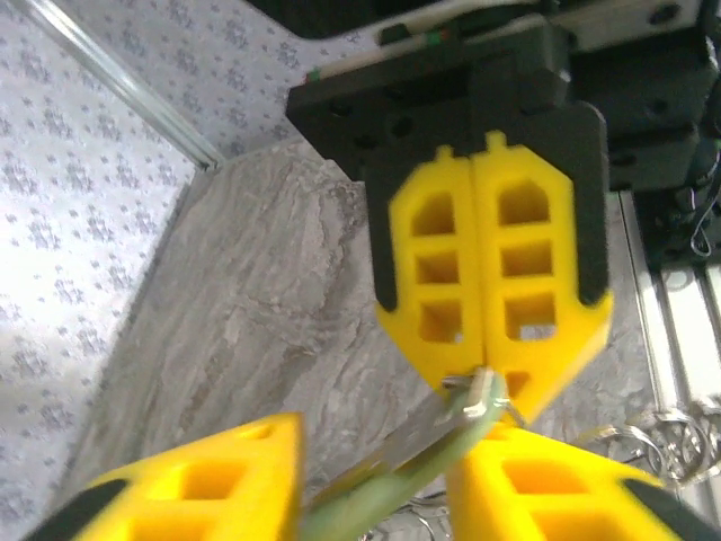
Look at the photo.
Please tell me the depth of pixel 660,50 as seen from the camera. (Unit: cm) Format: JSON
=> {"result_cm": 10.3}
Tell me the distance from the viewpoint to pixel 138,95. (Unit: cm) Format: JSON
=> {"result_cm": 80.4}
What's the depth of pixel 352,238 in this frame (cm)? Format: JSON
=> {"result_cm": 56.9}
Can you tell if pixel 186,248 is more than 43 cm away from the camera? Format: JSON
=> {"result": true}
